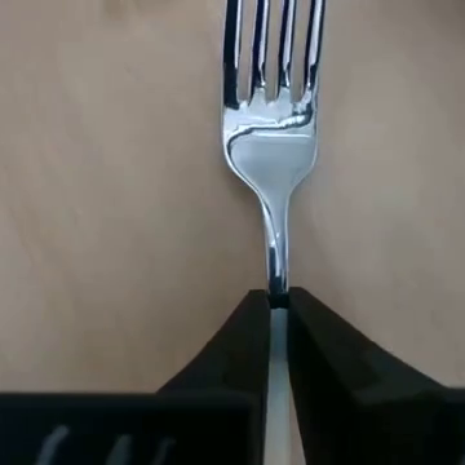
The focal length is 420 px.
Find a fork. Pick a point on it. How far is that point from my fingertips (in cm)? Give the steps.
Where the fingertips would meet: at (270, 305), depth ≈ 10.9 cm
Fork: at (269, 128), depth ≈ 11.6 cm
Ahead = object depth − fingertip depth = 11.6 − 10.9 = 0.7 cm
Right of the fingertips ≈ 0.0 cm
Down from the fingertips ≈ -4.8 cm
Total distance = √(ahead² + right² + down²) = √(0.7² + 0.0² + (-4.8)²) = 4.9 cm
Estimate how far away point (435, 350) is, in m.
0.122
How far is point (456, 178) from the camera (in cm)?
12.4
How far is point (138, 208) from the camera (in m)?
0.124
